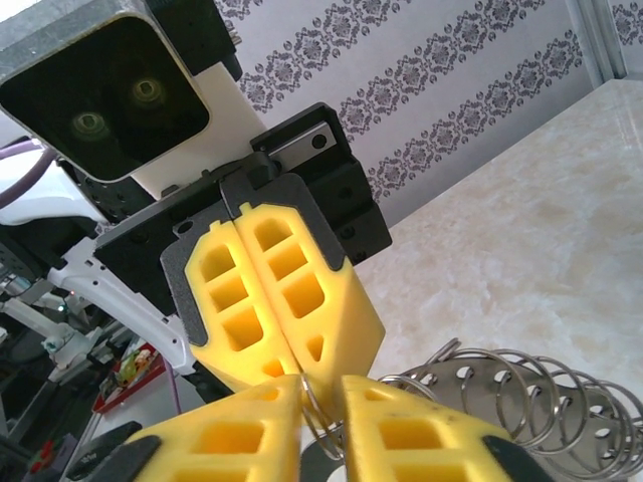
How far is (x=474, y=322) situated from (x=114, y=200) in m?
0.405

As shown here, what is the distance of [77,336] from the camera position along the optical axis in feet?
4.249

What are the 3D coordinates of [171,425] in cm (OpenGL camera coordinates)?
(-2.6, -3.1, -6.8)

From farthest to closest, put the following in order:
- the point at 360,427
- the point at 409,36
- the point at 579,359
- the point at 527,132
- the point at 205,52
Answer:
the point at 527,132
the point at 409,36
the point at 579,359
the point at 205,52
the point at 360,427

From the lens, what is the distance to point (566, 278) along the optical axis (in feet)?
1.444

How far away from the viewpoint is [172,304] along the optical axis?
0.527 feet

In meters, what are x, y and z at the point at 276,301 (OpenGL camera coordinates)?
(-0.013, -0.016, -0.111)

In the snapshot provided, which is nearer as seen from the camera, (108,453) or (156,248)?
(156,248)

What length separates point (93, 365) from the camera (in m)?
1.270

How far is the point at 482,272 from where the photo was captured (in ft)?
1.726

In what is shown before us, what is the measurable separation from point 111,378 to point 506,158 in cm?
101.7

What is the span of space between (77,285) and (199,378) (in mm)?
173

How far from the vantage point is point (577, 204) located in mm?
514

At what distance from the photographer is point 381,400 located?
3.01 inches

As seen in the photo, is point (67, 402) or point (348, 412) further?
point (67, 402)

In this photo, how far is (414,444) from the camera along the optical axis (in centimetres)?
7.2
